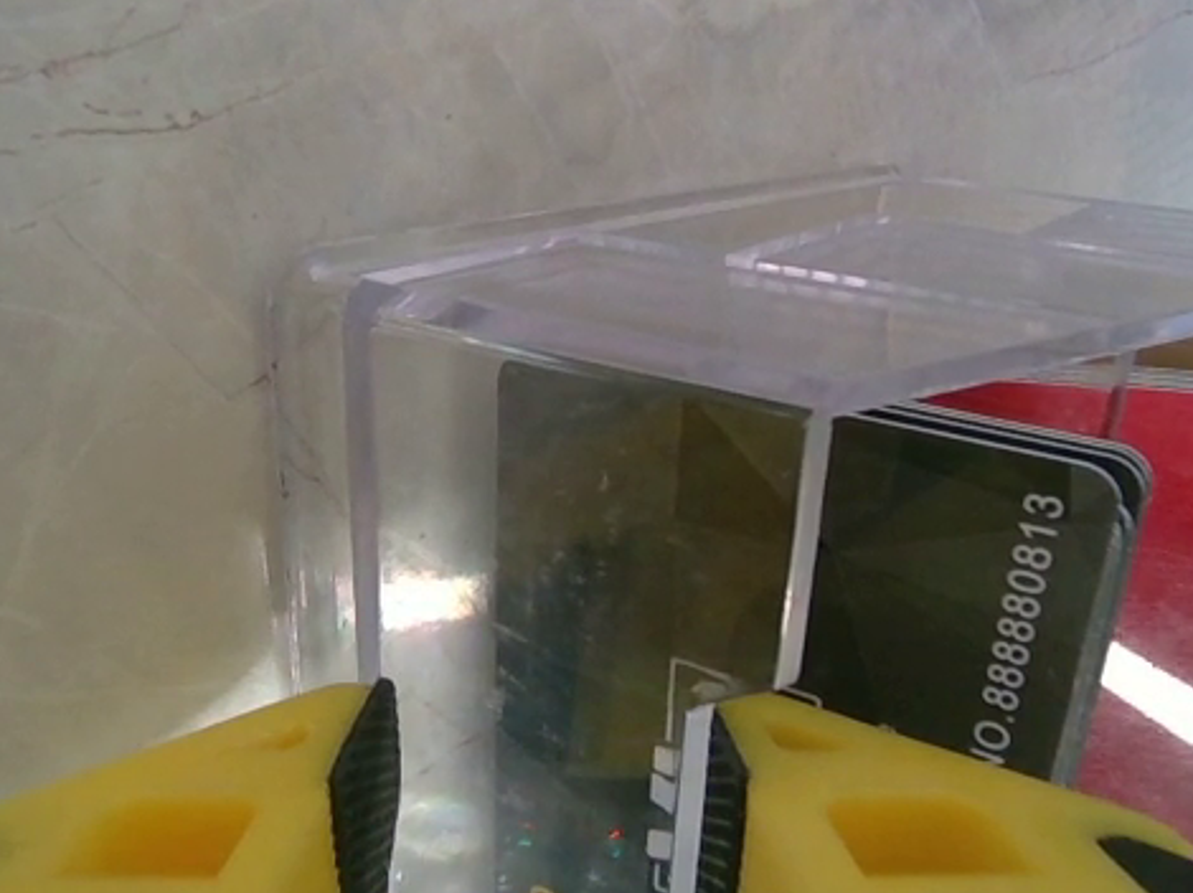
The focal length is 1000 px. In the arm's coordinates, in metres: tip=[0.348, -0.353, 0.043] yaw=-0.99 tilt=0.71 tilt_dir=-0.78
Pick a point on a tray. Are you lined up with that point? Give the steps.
Tray: at (595, 295)
Where the gripper would land if it went straight down: (402, 633)
Gap right in the picture ≈ 0.020 m
Gap up in the picture ≈ 0.036 m
Picture right, in the arm's axes = (cos(yaw), sin(yaw)) = (cos(-0.99), sin(-0.99)) = (0.549, -0.836)
Picture up, in the arm's axes = (-sin(yaw), cos(yaw)) = (0.836, 0.549)
Move = gap right × picture right + gap up × picture up = 0.020 × (0.549, -0.836) + 0.036 × (0.836, 0.549) = (0.041, 0.003) m
Target = tip + move = (0.348, -0.353) + (0.041, 0.003) = (0.389, -0.350) m
Length of the move = √(0.041² + 0.003²) = 0.041 m
Lined up (within 0.02 m)? 0.041 ≥ 0.02, so no
